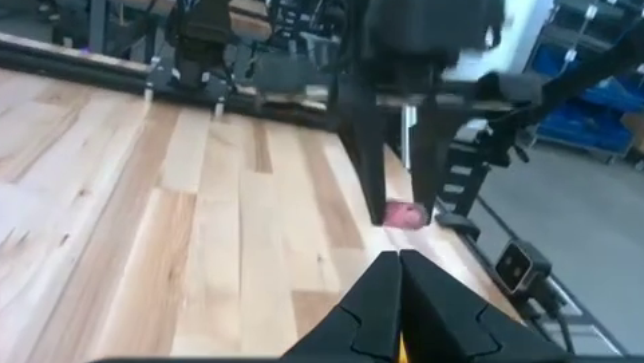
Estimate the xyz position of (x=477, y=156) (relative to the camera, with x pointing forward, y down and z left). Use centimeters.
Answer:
(85.6, -5.2, -31.6)

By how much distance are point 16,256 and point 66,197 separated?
9.2 centimetres

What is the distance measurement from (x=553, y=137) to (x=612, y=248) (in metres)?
1.752

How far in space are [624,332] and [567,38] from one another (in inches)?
116.95

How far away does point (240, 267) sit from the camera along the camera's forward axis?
15.48 inches

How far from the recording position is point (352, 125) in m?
0.271

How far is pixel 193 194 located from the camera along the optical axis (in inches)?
19.08

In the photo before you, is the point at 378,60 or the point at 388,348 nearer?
the point at 388,348

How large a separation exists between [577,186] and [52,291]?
4.145 meters

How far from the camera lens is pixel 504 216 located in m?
2.680

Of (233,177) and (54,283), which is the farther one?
(233,177)

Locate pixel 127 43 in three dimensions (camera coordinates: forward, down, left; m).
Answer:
(2.297, -0.696, 0.973)

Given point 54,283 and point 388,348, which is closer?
point 388,348

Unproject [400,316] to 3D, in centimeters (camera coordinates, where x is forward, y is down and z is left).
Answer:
(7.8, 2.5, -1.5)

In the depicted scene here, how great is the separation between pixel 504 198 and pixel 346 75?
2976 mm

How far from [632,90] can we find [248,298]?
5020 millimetres

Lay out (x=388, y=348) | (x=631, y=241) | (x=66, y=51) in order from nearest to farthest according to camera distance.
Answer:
(x=388, y=348) < (x=66, y=51) < (x=631, y=241)

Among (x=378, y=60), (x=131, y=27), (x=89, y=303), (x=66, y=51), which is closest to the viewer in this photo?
(x=378, y=60)

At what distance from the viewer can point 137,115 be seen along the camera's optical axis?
0.641 metres

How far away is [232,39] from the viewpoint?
0.689 m

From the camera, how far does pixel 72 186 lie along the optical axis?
443 millimetres

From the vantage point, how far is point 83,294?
12.76 inches

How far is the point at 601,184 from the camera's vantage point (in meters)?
3.934
